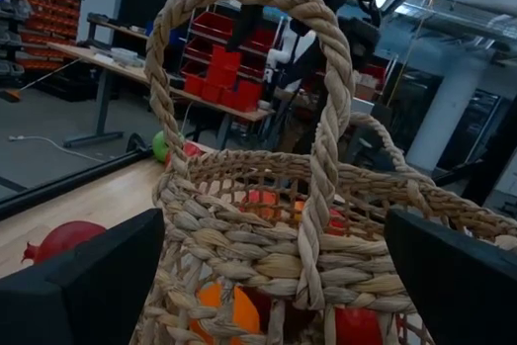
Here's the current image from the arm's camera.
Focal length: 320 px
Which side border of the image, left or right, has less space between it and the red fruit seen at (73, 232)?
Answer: Left.
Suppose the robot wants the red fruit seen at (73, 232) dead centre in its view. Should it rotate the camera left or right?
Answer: Left.
